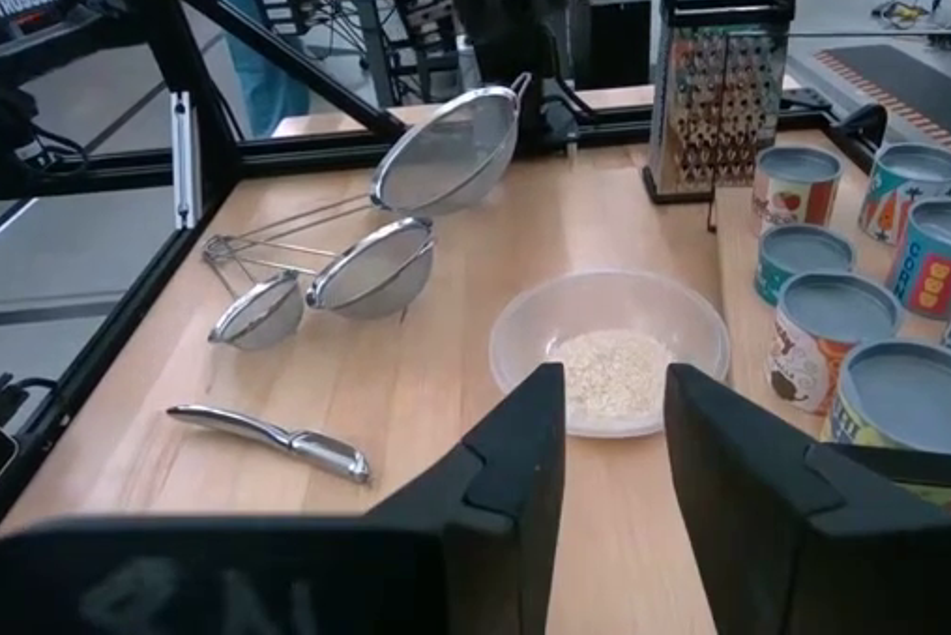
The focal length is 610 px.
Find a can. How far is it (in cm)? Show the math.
Position in the image: (839, 310)
Edge pixels: (772, 387), (865, 279)
Span in pixels = √((865 − 772)² + (387 − 279)²) = 143 px
True span ≈ 8.2 cm
Depth = focal length × true span ÷ span in pixels = 610 × 8.2 ÷ 143 = 35.0 cm
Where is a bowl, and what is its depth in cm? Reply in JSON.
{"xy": [603, 298], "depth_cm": 46.2}
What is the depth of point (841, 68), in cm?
349.8
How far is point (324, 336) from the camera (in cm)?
48.7
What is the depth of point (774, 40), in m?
0.560
